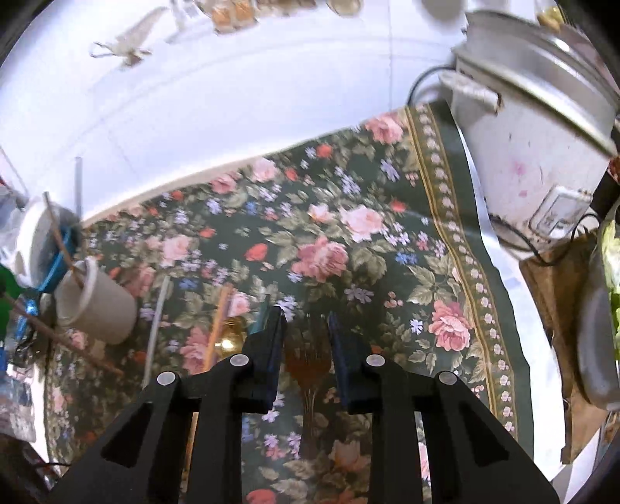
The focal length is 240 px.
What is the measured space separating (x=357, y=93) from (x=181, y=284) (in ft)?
1.18

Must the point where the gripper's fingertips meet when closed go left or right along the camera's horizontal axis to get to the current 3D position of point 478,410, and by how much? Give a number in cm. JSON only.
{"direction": "right", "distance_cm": 5.3}

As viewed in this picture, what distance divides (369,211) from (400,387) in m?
0.27

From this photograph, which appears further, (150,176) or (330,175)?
(150,176)

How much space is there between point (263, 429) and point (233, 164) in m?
0.36

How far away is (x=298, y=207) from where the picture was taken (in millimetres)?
320

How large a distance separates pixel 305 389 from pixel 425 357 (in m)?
0.12

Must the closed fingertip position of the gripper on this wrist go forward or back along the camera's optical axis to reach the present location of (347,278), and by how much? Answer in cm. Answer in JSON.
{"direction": "forward", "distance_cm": 12.0}

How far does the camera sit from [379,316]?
21.8cm

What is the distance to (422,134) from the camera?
0.23m

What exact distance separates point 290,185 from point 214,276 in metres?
0.17

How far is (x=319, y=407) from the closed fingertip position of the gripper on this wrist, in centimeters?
10.6

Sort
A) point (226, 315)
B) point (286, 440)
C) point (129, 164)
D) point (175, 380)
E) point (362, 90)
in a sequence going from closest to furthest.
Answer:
point (175, 380)
point (286, 440)
point (226, 315)
point (362, 90)
point (129, 164)

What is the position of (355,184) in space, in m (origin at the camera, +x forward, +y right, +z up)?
(0.309, 0.072, 0.097)

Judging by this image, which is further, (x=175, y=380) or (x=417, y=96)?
(x=417, y=96)

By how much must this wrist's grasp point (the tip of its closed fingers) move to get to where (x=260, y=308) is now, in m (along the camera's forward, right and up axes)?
(0.114, -0.045, -0.018)

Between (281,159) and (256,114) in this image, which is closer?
(256,114)

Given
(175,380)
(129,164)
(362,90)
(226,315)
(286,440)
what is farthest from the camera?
(129,164)

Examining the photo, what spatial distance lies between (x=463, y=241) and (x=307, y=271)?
203 millimetres

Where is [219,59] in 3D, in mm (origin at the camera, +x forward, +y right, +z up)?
(218, -108, 255)

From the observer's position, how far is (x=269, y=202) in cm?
33.5

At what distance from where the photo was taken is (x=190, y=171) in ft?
1.16

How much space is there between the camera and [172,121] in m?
0.28

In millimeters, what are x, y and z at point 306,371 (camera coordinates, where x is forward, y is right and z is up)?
(196, 3, -103)

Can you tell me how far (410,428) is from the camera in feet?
0.15

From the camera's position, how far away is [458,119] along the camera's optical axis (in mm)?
199

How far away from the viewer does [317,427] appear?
0.551 ft
